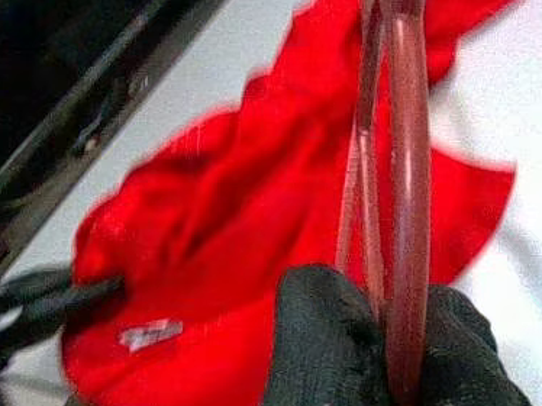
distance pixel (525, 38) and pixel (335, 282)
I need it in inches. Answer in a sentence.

From pixel (525, 38) to pixel (335, 282) it is 10.2 in.

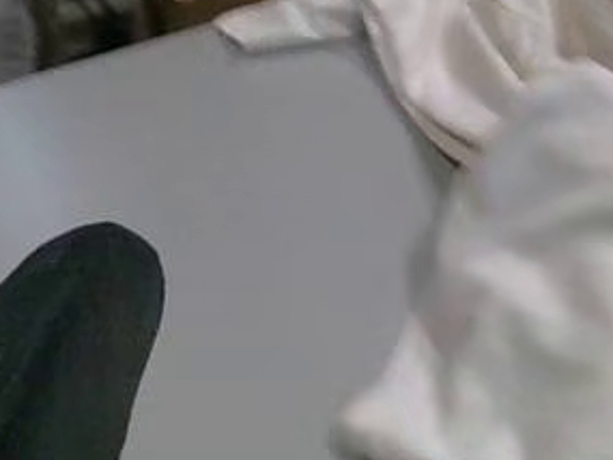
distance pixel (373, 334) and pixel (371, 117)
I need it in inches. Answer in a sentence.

From pixel (373, 334) to pixel (371, 117) it is 7.4 in.

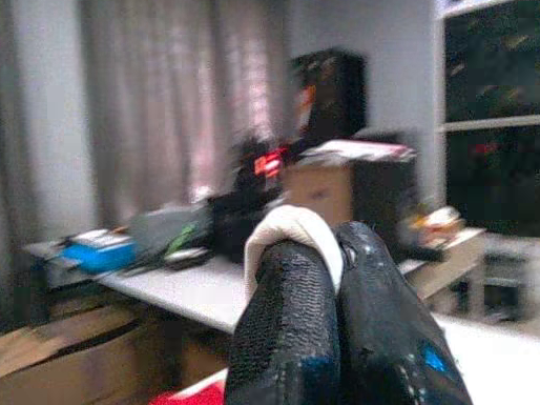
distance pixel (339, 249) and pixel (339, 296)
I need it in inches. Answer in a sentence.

From pixel (339, 249) to pixel (339, 296) it is 0.4 in.

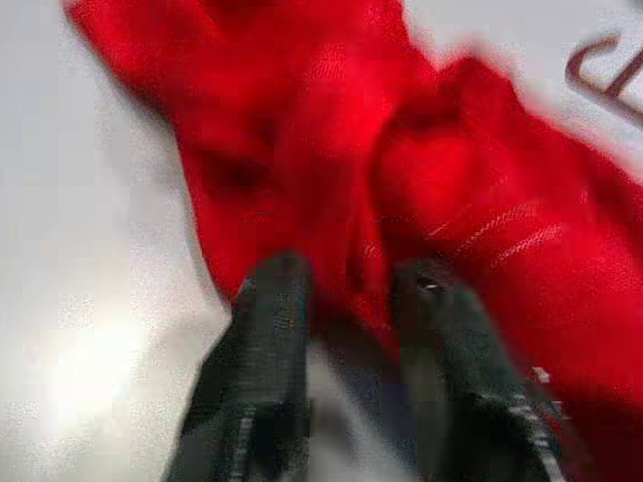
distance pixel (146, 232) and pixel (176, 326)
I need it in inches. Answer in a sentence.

From pixel (146, 232) to pixel (176, 326) it is 1.5 in.

